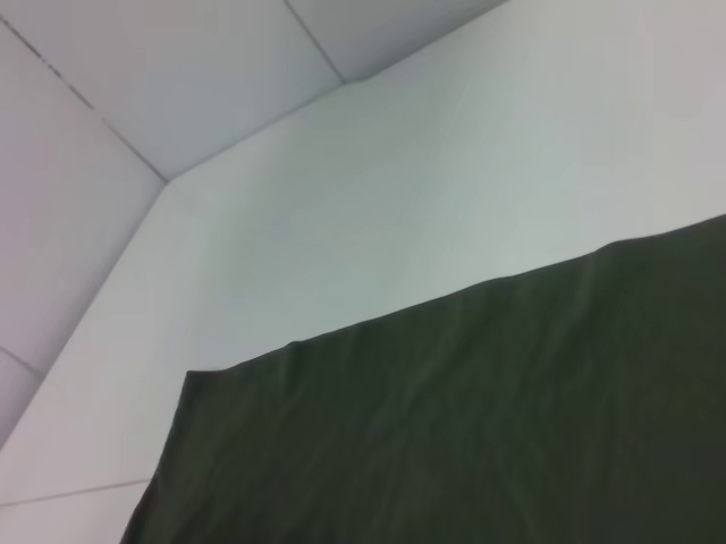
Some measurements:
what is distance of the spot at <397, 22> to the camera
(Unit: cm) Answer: 88.9 cm
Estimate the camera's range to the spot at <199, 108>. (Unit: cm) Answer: 106.5 cm
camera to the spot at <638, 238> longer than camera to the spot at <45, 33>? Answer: no
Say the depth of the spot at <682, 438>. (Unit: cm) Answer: 33.2 cm
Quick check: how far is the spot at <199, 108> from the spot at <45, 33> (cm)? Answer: 23.9 cm
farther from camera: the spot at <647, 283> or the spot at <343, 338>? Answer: the spot at <343, 338>
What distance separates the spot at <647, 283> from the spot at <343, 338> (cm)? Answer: 24.4 cm
